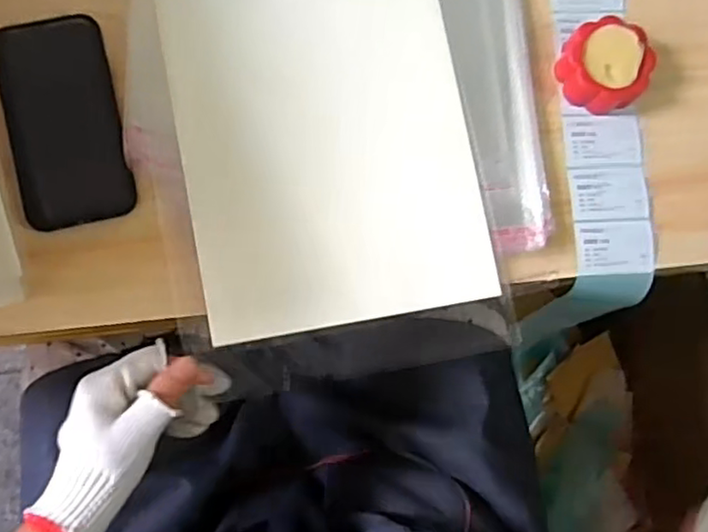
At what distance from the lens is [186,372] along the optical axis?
413 mm

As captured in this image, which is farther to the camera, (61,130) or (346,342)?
(346,342)

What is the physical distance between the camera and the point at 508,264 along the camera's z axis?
1.602 ft

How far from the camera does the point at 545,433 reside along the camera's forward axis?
102.8 centimetres

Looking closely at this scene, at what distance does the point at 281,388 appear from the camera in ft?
1.96

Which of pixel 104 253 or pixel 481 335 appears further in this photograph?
pixel 481 335

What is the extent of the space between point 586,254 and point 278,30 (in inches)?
11.12

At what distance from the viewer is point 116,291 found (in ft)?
1.45

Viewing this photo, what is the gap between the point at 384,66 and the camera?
0.51 metres

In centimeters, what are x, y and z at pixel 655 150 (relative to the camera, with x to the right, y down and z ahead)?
(23.8, -9.0, 54.9)

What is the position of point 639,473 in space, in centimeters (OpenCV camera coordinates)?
(45.5, 33.5, 105.0)

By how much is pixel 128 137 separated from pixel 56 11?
108 mm

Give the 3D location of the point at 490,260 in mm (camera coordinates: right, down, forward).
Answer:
(97, -2, 480)

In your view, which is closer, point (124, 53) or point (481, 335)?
point (124, 53)

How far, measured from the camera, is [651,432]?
1.02 metres

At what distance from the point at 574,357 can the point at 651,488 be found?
23.4 centimetres

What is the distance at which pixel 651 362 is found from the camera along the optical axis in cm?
99.2

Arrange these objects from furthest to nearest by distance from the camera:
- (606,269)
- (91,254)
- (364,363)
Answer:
(364,363) > (606,269) > (91,254)

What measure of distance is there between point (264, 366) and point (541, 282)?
0.26 m

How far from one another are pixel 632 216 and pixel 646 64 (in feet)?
0.36

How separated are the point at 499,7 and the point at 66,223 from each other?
35.8 cm

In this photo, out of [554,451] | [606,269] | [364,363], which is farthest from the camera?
[554,451]

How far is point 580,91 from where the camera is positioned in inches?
20.06
